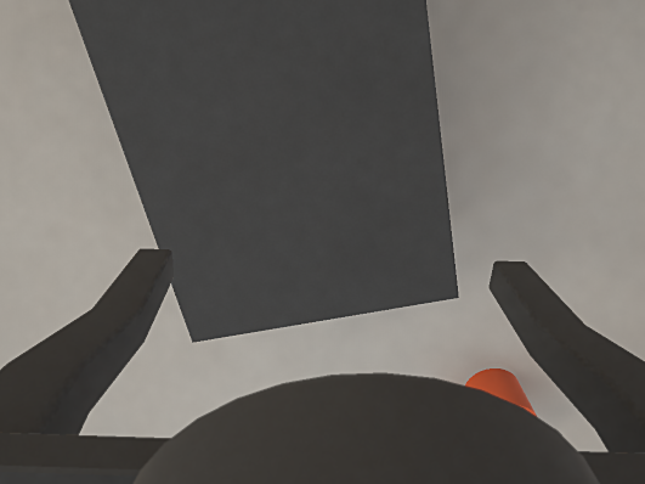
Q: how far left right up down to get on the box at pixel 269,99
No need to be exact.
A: Left 2 centimeters and up 4 centimeters
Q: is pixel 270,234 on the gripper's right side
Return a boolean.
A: False
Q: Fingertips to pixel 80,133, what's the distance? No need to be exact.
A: About 15 centimeters
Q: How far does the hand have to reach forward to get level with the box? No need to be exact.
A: About 5 centimeters
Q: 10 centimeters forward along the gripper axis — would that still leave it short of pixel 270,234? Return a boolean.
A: False
